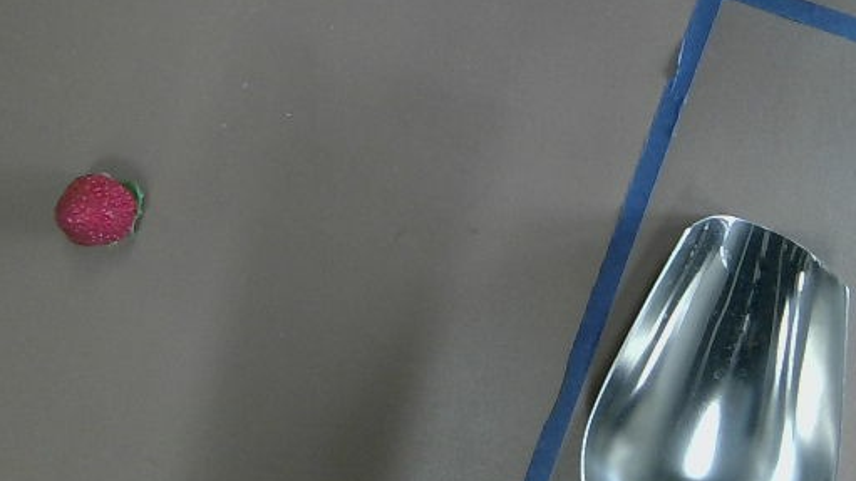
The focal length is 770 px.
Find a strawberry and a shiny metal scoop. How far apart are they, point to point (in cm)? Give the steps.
Strawberry: pixel (97, 210), depth ≈ 32.8 cm
Shiny metal scoop: pixel (709, 453), depth ≈ 31.5 cm
Gap across the image ≈ 27.3 cm
Depth gap = 32.8 − 31.5 = 1.3 cm
Total distance = √(gap across the image² + depth gap²) = √(27.3² + 1.3²) = 27.3 cm
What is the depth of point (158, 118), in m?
0.349
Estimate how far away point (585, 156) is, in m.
0.341
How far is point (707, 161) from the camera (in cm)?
33.9
